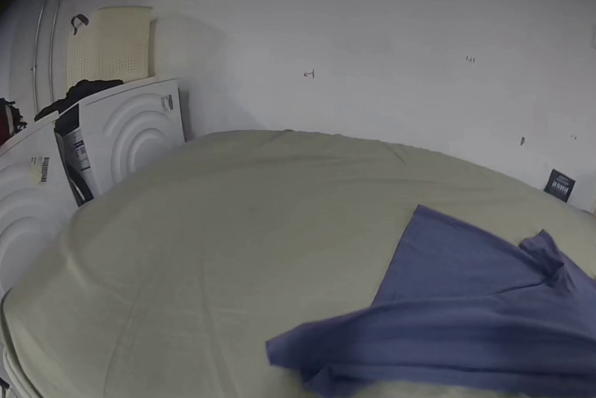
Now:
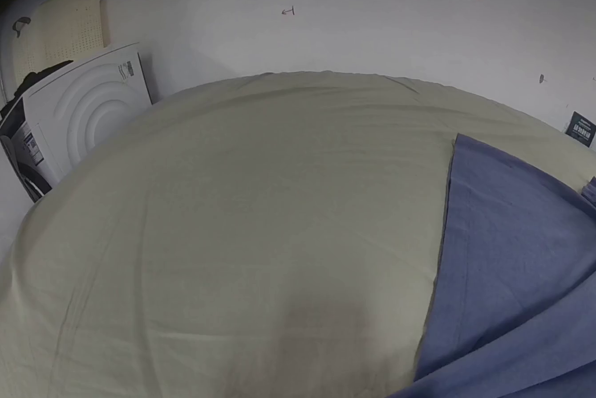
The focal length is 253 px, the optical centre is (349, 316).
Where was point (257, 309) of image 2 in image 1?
[274, 302]
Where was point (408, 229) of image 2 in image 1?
[365, 269]
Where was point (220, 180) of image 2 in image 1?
[253, 226]
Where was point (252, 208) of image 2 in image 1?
[274, 249]
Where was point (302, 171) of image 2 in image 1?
[306, 228]
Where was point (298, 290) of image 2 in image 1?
[298, 296]
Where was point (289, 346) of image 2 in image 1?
[290, 321]
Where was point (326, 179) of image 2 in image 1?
[320, 236]
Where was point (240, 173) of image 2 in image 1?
[266, 224]
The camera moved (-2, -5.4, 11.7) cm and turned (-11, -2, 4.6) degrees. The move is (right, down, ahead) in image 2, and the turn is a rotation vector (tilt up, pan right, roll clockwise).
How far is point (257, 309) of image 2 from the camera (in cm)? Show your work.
Same point in image 1: (274, 302)
Lens distortion: small
Without the rotation = (274, 302) rotated by (11, 2, -4.6) degrees = (279, 258)
Parallax in y = 258 - 309 = -51 px
Pixels from centre = 258 - 316 = -58 px
Depth = (focal length * move down - pixels from centre * move ahead) / parallax = (253 * (-5.4) - (-58) * 11.7) / (-51) = (-1366.2 - (-678.6)) / (-51) = -687.6 / (-51) = 13.5 cm
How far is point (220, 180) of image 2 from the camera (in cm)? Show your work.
Same point in image 1: (253, 226)
Lens distortion: too large to triangulate
Estimated depth ≈ 20.1 cm
